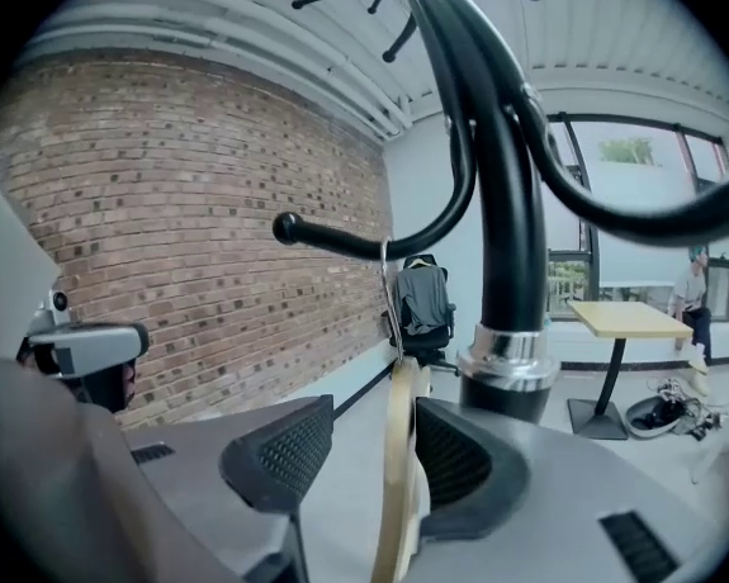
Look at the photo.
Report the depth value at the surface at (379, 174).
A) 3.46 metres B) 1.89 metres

B) 1.89 metres

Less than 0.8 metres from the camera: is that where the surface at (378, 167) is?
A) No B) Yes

A) No

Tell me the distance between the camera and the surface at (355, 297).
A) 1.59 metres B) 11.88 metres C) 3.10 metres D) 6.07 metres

A) 1.59 metres

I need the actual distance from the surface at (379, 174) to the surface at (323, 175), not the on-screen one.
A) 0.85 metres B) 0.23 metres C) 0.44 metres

A) 0.85 metres

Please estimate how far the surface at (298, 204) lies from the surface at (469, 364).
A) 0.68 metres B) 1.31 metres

B) 1.31 metres

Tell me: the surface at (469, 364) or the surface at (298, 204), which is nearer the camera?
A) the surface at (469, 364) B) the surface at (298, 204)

A) the surface at (469, 364)

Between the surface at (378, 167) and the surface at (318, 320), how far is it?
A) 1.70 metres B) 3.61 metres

A) 1.70 metres

